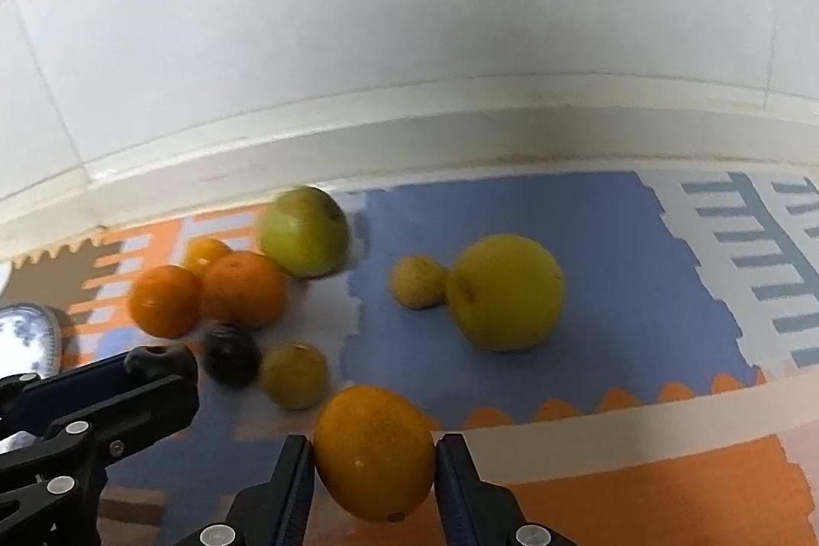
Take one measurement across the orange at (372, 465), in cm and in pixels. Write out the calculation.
Physical size ≈ 3.7 cm
Opposite edges: (370, 521), (377, 386)
Size in pixels = √((377 − 370)² + (521 − 386)²) = 135 px
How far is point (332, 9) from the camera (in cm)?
25.4
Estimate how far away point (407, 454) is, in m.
0.12
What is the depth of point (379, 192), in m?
0.30
